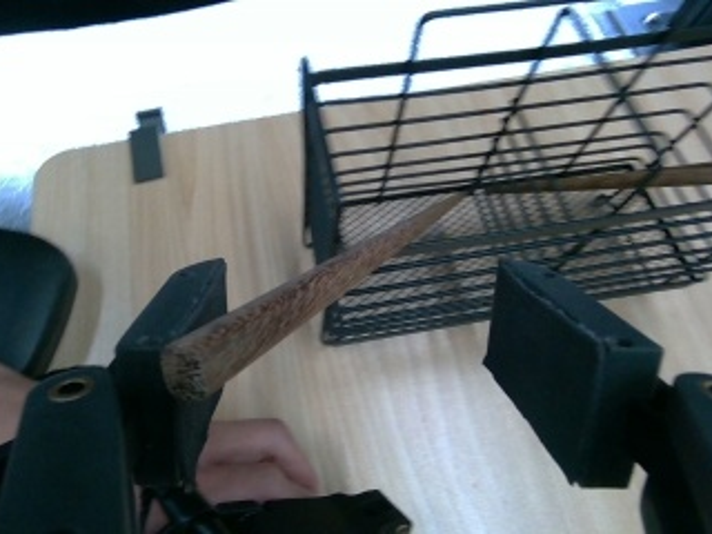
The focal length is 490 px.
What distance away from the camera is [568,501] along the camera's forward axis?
0.816 ft

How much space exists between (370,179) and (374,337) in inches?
3.94

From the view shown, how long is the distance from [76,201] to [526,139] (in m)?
0.305

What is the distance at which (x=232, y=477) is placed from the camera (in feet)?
0.634

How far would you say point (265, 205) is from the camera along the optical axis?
1.018 ft

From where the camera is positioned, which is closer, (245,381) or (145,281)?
(245,381)

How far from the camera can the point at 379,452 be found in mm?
252

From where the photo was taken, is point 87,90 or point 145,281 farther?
point 87,90

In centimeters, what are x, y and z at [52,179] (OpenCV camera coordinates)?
(-20.5, -5.9, 31.0)

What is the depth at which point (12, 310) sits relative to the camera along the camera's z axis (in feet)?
0.819

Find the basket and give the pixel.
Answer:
(559, 176)

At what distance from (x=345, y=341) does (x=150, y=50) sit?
1250 mm

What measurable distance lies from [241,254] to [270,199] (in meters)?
0.044

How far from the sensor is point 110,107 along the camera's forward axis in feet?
3.745

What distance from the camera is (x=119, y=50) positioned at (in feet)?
3.998

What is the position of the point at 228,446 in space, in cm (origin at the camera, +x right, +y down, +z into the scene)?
(-5.4, 7.6, 20.1)

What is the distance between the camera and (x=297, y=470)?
0.694 ft

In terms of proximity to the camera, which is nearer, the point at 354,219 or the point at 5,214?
the point at 354,219
